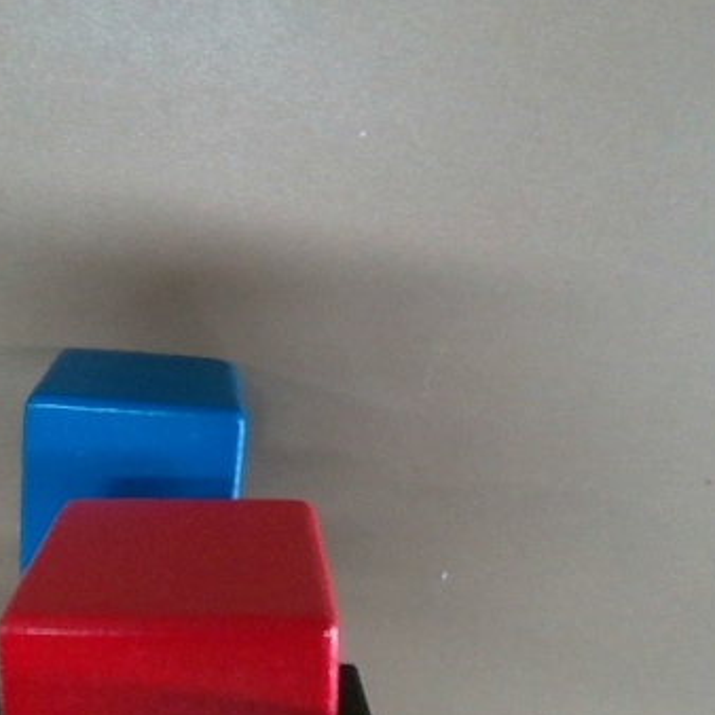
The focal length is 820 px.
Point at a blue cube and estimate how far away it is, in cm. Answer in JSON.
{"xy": [136, 453], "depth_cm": 18.4}
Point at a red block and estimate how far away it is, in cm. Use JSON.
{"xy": [168, 703], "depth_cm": 12.3}
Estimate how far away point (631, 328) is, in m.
0.23
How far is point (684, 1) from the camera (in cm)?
20.6
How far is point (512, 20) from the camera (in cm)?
20.6
